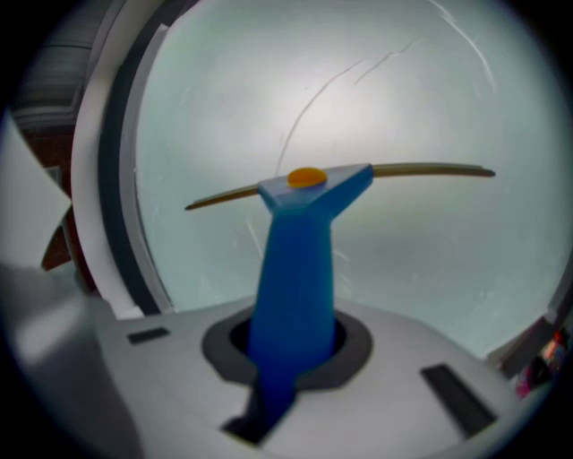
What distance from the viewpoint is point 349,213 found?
0.115 m

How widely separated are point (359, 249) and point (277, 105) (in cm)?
16.5

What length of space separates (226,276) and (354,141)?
0.781ft

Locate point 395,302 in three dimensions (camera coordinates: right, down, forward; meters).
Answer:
(0.120, 0.087, 0.117)

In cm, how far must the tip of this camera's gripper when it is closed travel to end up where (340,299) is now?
8.1

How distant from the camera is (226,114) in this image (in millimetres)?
128

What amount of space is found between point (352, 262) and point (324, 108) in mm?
149

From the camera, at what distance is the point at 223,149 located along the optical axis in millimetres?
141

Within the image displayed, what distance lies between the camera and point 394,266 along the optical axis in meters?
0.111

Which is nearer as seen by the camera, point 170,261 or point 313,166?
point 313,166

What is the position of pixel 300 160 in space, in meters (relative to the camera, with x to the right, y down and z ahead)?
(0.010, -0.062, 0.117)

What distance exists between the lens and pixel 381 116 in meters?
0.084

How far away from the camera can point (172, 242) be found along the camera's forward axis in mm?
238

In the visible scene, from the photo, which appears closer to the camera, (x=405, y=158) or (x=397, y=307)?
(x=405, y=158)

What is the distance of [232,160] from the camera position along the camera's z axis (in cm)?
14.0

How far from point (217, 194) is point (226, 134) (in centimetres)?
7.4

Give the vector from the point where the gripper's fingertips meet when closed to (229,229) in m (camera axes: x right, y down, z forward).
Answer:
(-0.071, -0.049, 0.060)

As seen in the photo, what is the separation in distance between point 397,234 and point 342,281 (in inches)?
2.86

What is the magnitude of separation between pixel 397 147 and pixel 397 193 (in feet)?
0.131

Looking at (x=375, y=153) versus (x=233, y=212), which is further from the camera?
(x=233, y=212)

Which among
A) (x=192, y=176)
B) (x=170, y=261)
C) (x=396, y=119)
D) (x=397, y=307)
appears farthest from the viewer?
(x=170, y=261)

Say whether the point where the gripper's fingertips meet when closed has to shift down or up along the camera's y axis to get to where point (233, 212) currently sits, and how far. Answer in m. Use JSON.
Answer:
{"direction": "up", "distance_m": 0.070}

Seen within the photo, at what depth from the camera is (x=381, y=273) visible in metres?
0.117

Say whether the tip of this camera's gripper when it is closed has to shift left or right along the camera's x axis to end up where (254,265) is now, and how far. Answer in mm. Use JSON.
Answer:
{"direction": "left", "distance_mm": 38}

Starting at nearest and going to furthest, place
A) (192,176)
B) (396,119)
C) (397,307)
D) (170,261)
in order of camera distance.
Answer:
1. (396,119)
2. (397,307)
3. (192,176)
4. (170,261)

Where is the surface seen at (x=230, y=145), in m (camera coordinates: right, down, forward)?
(-0.069, -0.094, 0.136)

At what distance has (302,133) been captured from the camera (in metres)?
0.110
